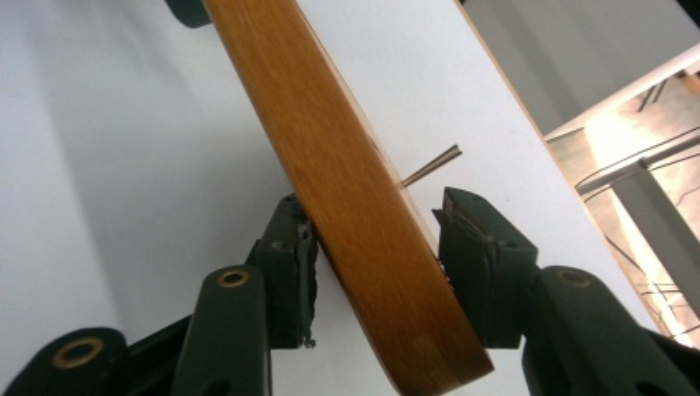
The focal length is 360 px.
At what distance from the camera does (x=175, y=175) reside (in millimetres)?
185

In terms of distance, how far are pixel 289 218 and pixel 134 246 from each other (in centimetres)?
11.3

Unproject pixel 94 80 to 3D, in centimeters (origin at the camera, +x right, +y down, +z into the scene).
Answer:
(-13.0, -6.0, 18.3)

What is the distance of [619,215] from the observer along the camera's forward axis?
80.80 inches

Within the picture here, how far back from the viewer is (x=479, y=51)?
1.426 ft

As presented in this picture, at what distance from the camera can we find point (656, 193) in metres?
1.369

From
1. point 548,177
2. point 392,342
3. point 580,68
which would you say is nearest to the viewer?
point 392,342

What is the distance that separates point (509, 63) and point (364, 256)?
6.121 feet

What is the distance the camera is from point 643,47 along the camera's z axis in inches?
51.04

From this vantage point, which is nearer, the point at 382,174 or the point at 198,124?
the point at 382,174

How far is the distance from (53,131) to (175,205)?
62mm

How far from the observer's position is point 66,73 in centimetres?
17.7

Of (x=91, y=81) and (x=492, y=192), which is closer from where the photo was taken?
(x=91, y=81)

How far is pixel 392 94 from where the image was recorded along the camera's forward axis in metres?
0.306

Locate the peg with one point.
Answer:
(430,165)

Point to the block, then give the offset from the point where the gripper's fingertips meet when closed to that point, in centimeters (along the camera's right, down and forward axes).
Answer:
(331, 149), offset (-1.3, -1.8, -2.9)

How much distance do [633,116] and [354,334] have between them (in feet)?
12.113

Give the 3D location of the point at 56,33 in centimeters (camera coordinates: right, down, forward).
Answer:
(-14.9, -8.4, 18.2)

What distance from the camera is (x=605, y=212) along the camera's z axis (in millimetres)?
1972
